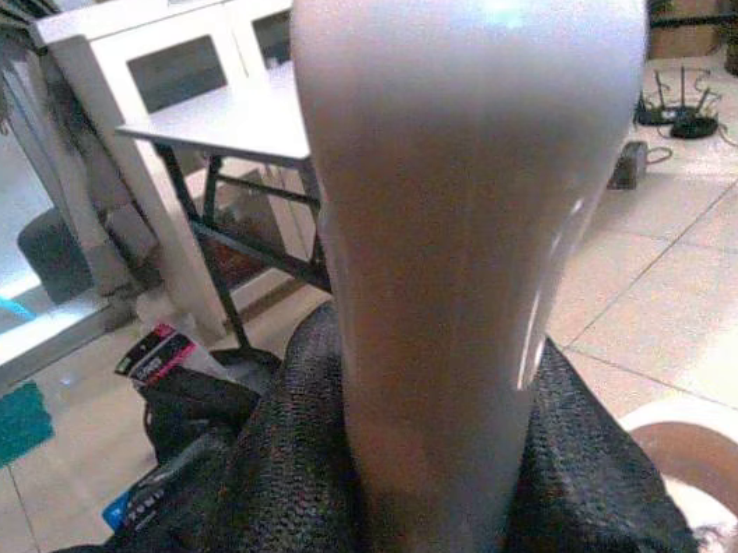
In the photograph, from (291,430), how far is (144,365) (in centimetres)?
105.4

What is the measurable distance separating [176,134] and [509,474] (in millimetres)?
945

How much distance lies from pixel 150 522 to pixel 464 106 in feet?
3.069

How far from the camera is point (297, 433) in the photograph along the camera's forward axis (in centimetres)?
6.1

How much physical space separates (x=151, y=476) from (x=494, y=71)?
973 millimetres

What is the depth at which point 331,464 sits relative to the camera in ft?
0.197

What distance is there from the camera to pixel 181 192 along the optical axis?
3.827 feet

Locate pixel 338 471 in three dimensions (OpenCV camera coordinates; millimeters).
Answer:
(-3, 21, 60)

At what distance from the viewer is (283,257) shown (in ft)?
3.069

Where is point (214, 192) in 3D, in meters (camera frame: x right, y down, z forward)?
(-0.313, -0.170, 1.155)

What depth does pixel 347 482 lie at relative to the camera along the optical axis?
6.0 centimetres

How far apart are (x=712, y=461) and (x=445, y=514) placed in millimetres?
573

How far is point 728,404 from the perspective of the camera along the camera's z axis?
1021 mm

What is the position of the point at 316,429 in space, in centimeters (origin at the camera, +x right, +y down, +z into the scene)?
(-0.6, 1.7, 6.2)

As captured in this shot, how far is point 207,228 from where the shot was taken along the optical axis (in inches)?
45.35

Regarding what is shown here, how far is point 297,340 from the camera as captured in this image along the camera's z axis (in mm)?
77

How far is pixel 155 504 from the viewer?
87.2 centimetres
